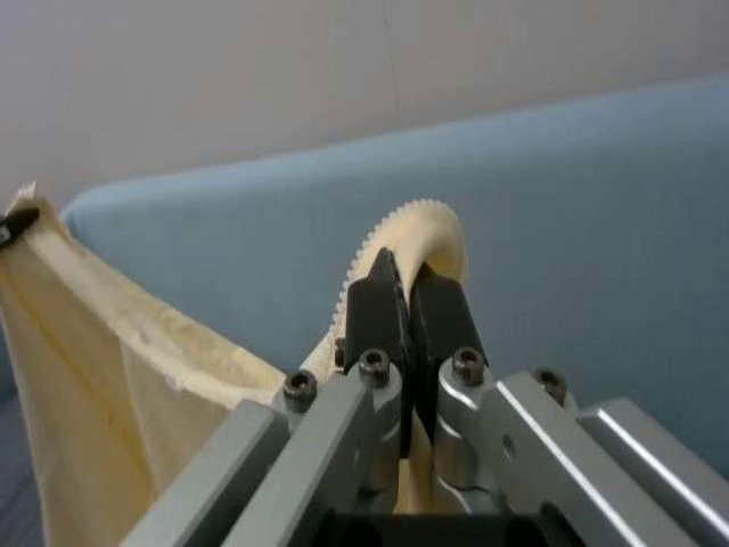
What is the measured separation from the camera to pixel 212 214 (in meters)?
0.89

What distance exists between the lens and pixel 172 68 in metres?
0.98

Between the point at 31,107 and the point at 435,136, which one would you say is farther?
the point at 31,107

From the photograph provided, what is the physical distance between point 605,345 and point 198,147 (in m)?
1.03

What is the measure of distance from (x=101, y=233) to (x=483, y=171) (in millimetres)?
1232

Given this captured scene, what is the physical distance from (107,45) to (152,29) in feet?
0.73

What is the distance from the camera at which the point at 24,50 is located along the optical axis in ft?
4.15

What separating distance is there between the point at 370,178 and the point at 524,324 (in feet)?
1.01

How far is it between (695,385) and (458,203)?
0.36 metres

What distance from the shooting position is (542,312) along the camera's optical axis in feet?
1.82

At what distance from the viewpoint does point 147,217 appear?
103.9 cm

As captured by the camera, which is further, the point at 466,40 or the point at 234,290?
the point at 234,290

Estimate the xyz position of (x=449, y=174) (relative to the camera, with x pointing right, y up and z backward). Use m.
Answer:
(0.135, 0.116, -0.571)

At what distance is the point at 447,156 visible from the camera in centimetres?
56.6

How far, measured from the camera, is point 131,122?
45.86 inches

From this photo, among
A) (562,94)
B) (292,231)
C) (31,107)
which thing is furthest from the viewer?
(31,107)

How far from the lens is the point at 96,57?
3.668 feet

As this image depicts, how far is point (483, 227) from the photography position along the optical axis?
1.852 ft

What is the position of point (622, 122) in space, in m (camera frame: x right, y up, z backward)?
(0.318, 0.140, -0.448)

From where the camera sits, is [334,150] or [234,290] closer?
[334,150]

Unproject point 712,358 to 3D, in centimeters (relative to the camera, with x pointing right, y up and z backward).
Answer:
(44.2, -7.9, -46.3)

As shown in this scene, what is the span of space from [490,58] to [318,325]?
0.51 metres

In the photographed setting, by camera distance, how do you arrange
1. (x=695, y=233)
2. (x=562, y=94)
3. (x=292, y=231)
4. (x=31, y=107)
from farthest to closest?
1. (x=31, y=107)
2. (x=292, y=231)
3. (x=562, y=94)
4. (x=695, y=233)
